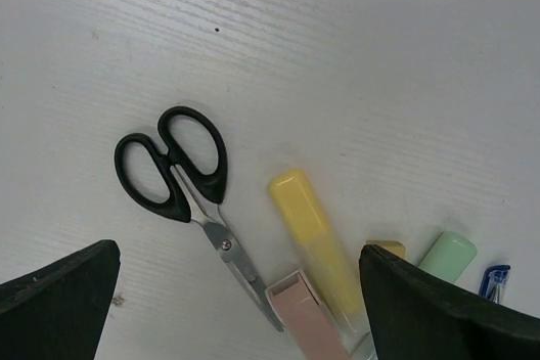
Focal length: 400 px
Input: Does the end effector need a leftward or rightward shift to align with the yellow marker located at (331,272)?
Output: Right.
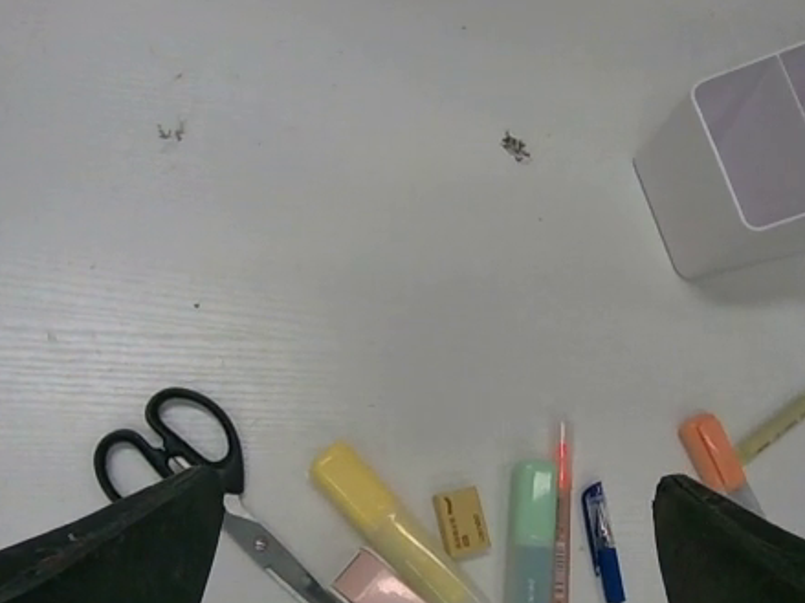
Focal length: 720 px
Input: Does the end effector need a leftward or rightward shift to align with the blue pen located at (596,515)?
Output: Right.
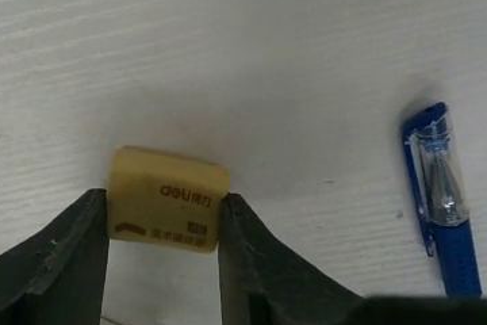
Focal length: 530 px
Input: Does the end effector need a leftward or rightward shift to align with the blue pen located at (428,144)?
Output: Right.
